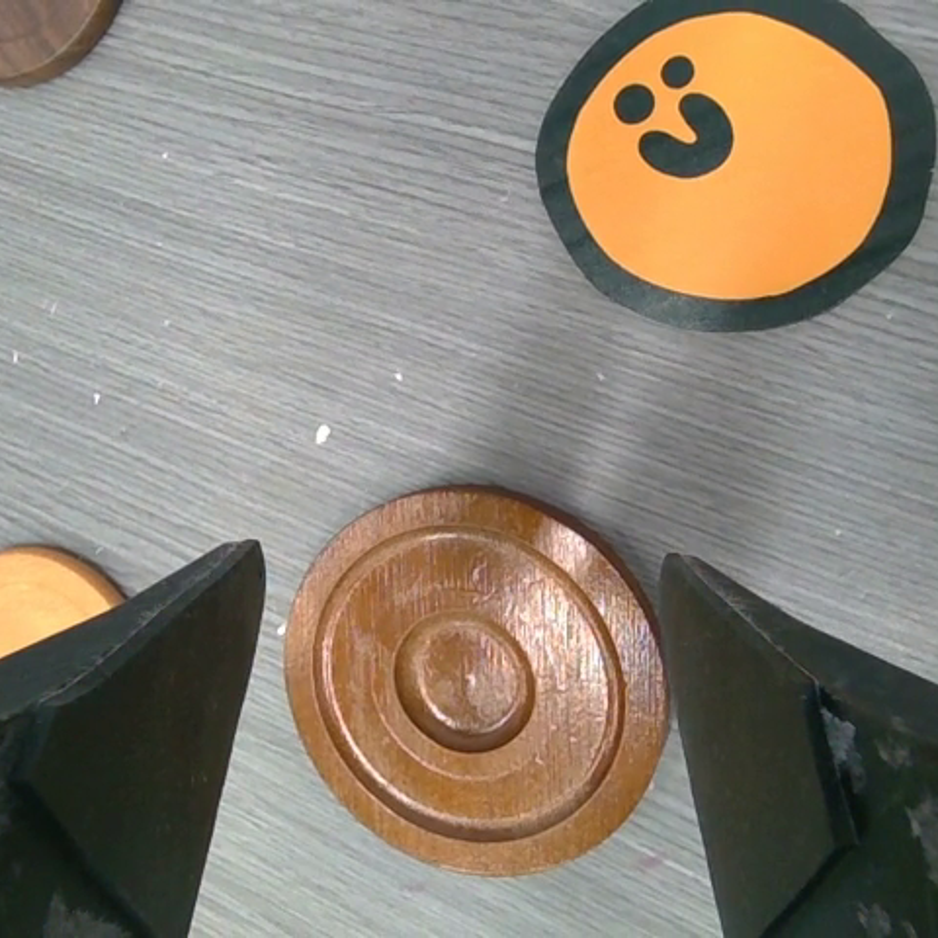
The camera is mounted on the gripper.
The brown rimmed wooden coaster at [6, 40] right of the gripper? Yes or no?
no
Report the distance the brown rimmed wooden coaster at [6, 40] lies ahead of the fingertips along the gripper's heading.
0.182 m
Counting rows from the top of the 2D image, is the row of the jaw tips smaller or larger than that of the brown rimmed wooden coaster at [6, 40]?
larger
